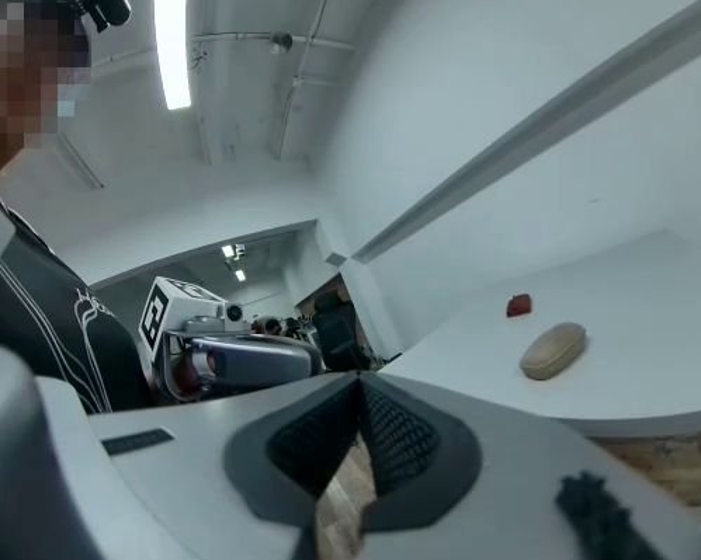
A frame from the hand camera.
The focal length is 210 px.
(1) Estimate the distance between the camera and the spot at x=374, y=246.
Solution: 85.5 inches
(2) Tell me if the spot at x=464, y=180 is beyond 80 inches from the camera. Yes or no?
Solution: No
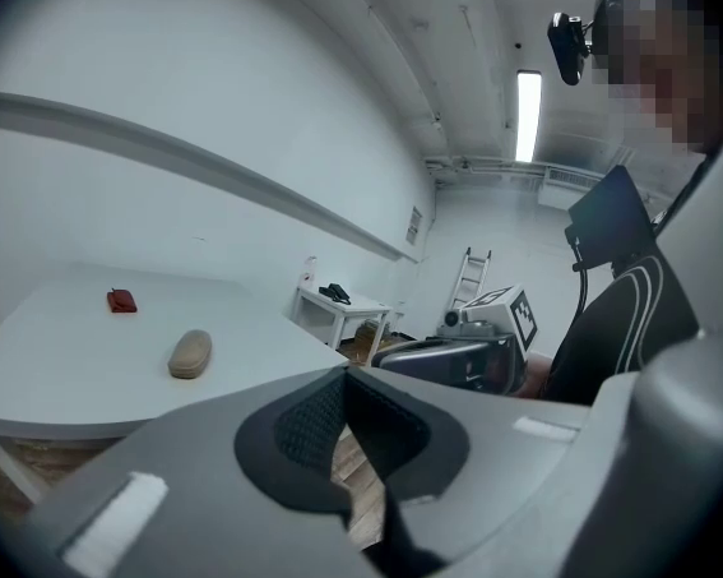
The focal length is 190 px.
(3) Estimate the distance between the camera and the spot at x=315, y=107.
Solution: 39.9 inches
(4) Tell me if the spot at x=355, y=134 is beyond 100 inches from the camera. Yes or no?
Solution: No
